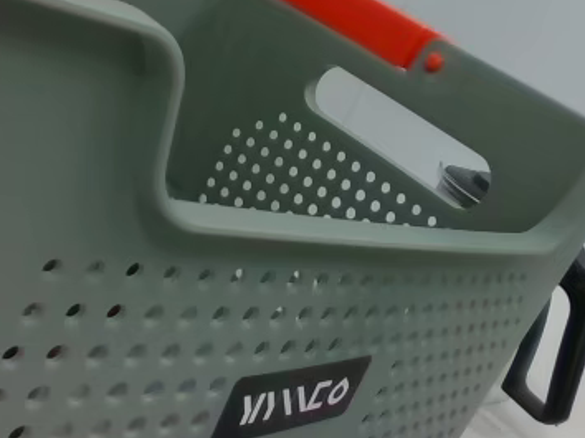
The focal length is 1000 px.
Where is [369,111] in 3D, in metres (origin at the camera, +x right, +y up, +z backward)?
(0.054, 0.075, -0.703)

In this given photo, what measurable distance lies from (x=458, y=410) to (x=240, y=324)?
0.169 m

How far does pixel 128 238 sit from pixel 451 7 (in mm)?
541

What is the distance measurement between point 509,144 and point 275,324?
0.218m

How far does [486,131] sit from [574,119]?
0.134 feet

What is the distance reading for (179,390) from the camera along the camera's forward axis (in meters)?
0.238

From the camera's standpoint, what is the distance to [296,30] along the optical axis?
50.0 centimetres

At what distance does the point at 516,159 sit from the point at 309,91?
0.119 meters

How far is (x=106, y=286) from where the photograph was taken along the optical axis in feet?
0.669

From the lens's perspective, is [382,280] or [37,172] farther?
[382,280]

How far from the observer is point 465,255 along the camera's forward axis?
0.988ft

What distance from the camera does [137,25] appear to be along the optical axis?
0.163 m

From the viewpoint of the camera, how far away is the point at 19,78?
0.162 m

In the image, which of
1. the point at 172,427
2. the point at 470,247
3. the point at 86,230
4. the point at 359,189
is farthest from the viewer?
the point at 359,189

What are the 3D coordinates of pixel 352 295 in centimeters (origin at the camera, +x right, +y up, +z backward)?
(1.6, -2.0, -26.8)

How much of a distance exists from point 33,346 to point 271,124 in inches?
12.75

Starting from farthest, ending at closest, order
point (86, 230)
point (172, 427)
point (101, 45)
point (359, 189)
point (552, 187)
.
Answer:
point (359, 189), point (552, 187), point (172, 427), point (86, 230), point (101, 45)

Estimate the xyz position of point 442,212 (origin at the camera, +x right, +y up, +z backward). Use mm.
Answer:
(68, 3, -457)

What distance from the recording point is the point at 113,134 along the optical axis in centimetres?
18.1

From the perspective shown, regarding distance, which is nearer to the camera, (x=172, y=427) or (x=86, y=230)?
(x=86, y=230)

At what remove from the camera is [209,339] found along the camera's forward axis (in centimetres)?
23.5

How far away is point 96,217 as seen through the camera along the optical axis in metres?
0.191

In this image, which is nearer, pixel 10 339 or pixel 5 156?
pixel 5 156
